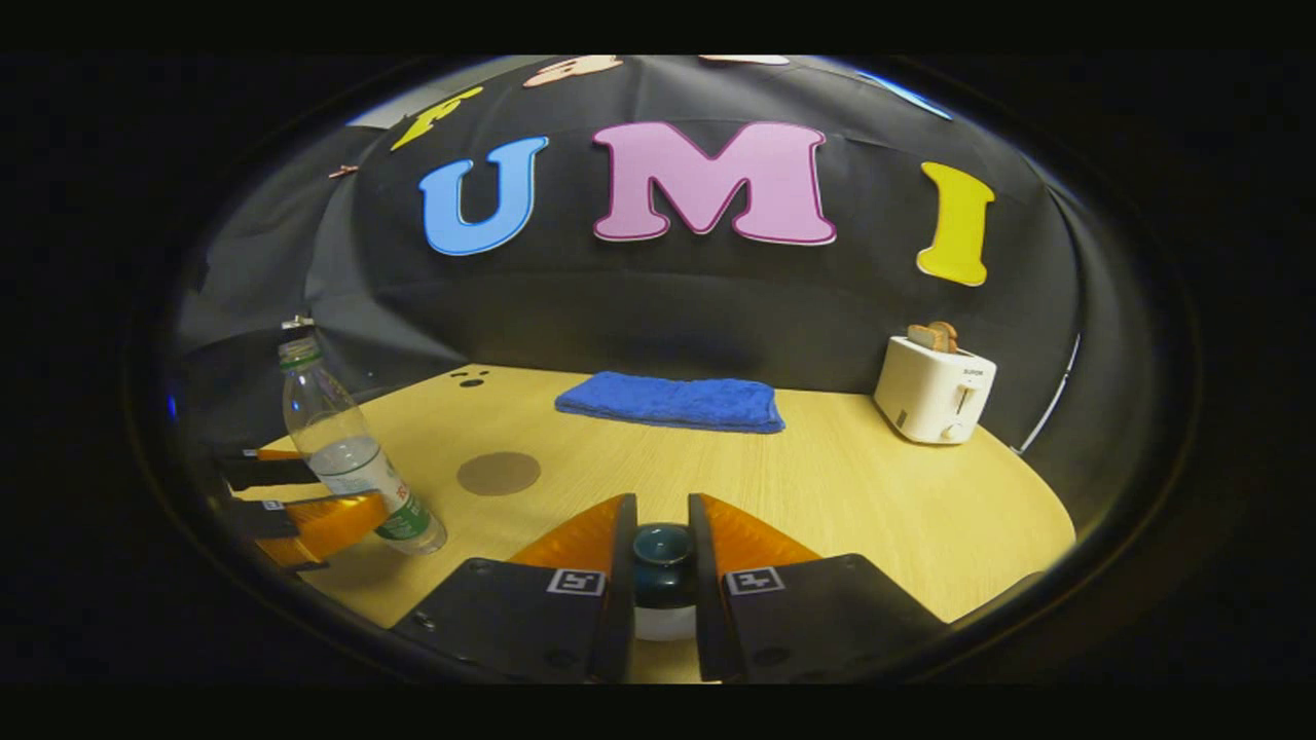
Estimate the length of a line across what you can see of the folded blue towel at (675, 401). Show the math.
Physical span: about 33.5 cm
Opposite edges: (562, 394), (776, 408)
Span in the image = sqrt((776 - 562)^2 + (408 - 394)^2) = 214 px
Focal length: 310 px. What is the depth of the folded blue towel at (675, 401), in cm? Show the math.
Depth = focal length * physical span / span in the image = 310 * 33.5 / 214 = 48.5 cm
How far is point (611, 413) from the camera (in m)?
0.46
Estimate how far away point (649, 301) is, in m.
0.50
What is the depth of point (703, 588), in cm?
7.0
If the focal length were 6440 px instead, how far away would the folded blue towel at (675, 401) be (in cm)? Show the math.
Depth = focal length * physical span / span in the image = 6440 * 33.5 / 214 = 1008.1 cm
